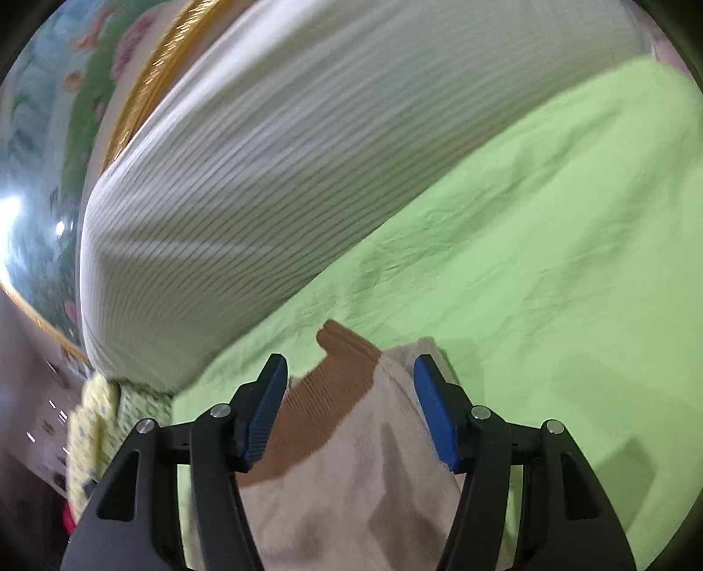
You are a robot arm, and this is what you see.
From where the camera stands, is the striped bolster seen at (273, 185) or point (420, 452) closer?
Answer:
point (420, 452)
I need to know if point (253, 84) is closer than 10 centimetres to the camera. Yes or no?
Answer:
no
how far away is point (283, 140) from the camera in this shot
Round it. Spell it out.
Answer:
twenty-one centimetres
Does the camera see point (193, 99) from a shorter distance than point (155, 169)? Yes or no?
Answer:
yes
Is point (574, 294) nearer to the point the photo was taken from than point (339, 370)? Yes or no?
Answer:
yes
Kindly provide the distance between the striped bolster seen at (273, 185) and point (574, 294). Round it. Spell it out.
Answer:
twenty-six centimetres
